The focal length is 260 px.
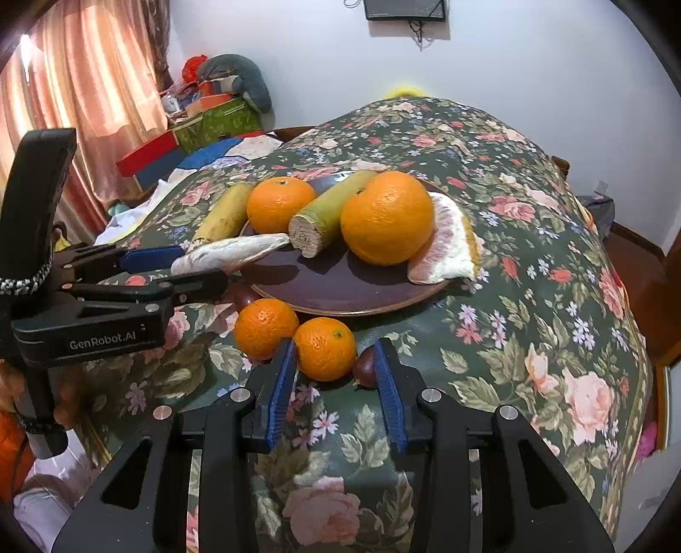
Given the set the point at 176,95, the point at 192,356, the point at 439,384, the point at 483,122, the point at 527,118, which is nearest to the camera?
the point at 439,384

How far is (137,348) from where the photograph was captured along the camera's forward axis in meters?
0.089

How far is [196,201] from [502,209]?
0.378m

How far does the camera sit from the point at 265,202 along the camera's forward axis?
0.664ft

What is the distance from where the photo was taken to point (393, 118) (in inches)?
17.58

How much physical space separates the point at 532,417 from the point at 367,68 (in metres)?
1.560

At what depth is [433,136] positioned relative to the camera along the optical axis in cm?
38.9

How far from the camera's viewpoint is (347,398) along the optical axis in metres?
0.125

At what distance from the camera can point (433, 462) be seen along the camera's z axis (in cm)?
5.0

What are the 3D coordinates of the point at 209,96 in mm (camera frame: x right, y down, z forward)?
(-739, -1117, 1158)

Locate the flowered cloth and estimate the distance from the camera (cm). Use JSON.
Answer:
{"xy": [531, 323], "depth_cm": 14.8}

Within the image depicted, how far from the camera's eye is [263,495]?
0.087 m

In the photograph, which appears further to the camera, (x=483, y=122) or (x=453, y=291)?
(x=483, y=122)

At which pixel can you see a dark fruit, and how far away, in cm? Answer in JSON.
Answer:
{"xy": [367, 366], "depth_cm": 12.2}

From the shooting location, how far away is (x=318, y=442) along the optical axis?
0.355 ft

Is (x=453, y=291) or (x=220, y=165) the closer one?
(x=453, y=291)

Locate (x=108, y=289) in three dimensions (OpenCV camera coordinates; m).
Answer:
(-0.112, 0.004, 0.097)

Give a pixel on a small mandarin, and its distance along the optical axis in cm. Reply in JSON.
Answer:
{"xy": [324, 348], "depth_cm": 12.2}

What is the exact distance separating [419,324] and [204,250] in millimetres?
143

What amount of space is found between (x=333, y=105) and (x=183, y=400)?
1.634m

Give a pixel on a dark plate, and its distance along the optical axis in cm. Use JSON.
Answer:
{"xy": [340, 293], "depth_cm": 17.7}
